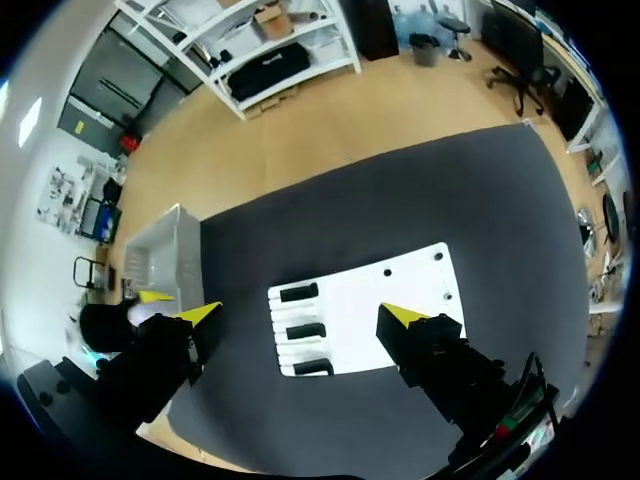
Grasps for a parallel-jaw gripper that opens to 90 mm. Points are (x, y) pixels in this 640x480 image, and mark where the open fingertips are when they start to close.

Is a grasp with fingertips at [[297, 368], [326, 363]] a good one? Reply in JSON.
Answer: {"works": false, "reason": "finger_hits_object"}

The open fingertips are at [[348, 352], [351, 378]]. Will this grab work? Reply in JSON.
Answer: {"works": false, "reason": "misses"}

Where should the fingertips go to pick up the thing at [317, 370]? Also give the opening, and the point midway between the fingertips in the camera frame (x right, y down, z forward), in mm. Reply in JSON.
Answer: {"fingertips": [[314, 353], [316, 377]], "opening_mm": 44, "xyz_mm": [12, 206, 283]}

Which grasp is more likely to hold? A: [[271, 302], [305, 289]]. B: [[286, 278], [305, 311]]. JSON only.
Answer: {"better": "B", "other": "finger_hits_object"}

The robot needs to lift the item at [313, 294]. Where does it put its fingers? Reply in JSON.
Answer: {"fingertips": [[300, 280], [305, 306]]}

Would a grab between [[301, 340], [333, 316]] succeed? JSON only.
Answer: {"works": false, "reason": "slips"}

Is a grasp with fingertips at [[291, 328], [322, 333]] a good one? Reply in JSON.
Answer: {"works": false, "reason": "finger_hits_object"}

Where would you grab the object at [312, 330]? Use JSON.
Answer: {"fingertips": [[307, 317], [312, 342]]}

